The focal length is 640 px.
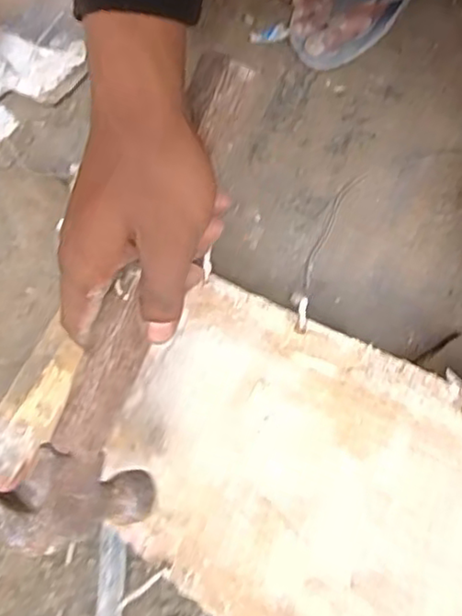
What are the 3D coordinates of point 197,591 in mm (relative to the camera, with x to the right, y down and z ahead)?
(-18, 185, 479)

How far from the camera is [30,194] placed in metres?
0.689

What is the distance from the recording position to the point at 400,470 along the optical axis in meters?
0.430

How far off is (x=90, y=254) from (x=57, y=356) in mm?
303

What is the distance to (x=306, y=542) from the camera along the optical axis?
17.74 inches

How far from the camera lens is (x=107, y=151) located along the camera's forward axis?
0.317m

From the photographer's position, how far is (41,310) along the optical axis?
679mm

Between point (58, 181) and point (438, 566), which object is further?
point (58, 181)

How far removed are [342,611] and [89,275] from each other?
0.260m

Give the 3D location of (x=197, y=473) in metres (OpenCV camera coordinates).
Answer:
(-0.021, 0.117, 0.507)

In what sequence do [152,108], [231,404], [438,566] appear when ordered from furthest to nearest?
[231,404], [438,566], [152,108]

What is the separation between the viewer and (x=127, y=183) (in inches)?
12.24

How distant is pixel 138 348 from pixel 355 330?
342 millimetres

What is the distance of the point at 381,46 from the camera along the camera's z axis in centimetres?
71.7

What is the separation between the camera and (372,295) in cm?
66.8

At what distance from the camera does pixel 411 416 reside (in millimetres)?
433

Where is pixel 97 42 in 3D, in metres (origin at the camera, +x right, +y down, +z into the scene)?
(-0.064, -0.128, 0.305)

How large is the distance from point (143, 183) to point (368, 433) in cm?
23.9

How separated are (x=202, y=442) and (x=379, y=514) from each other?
0.145m

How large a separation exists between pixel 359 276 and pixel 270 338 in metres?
0.203

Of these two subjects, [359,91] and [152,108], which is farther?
[359,91]

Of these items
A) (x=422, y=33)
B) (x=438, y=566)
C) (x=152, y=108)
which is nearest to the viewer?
(x=152, y=108)
